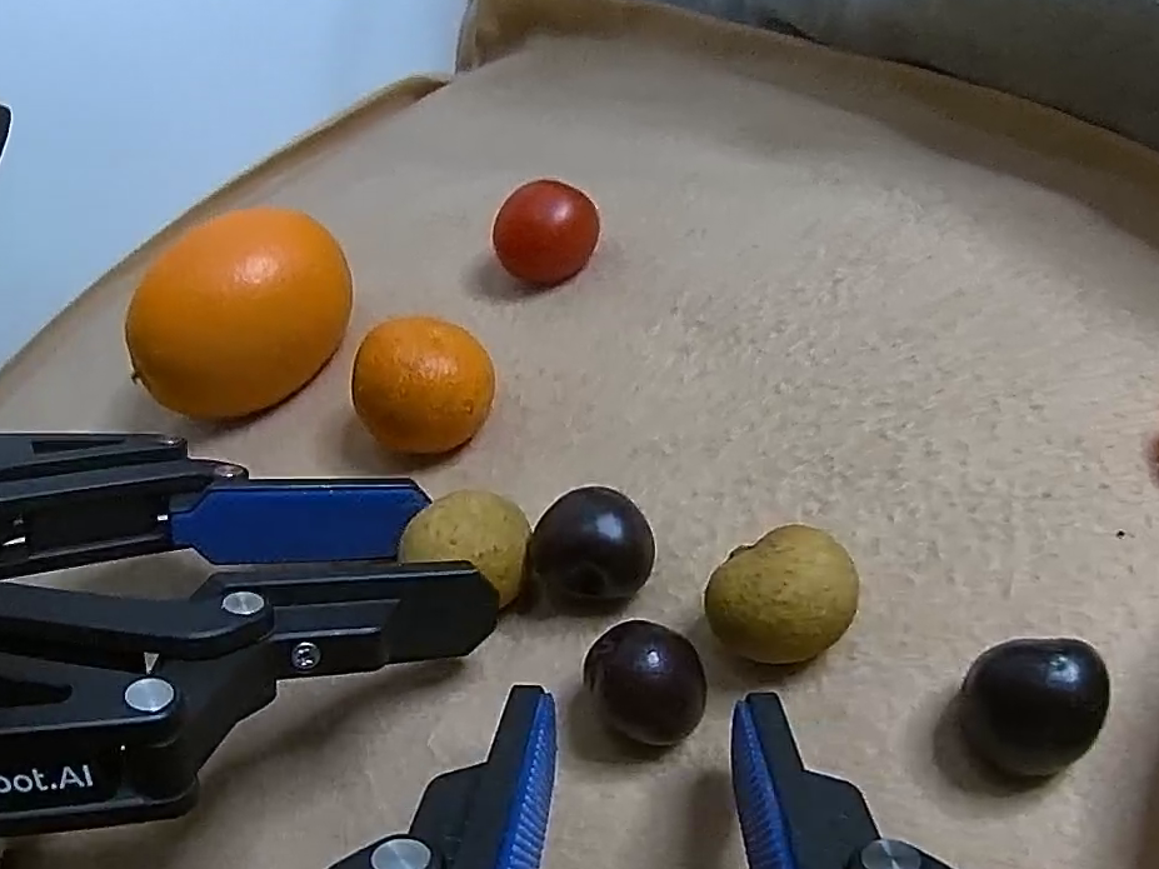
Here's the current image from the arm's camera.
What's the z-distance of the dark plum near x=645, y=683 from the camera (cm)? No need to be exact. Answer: 13
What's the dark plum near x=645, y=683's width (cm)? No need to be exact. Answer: 2
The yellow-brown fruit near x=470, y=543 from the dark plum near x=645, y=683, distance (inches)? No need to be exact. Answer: 2
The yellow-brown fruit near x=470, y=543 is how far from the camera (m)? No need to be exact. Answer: 0.15
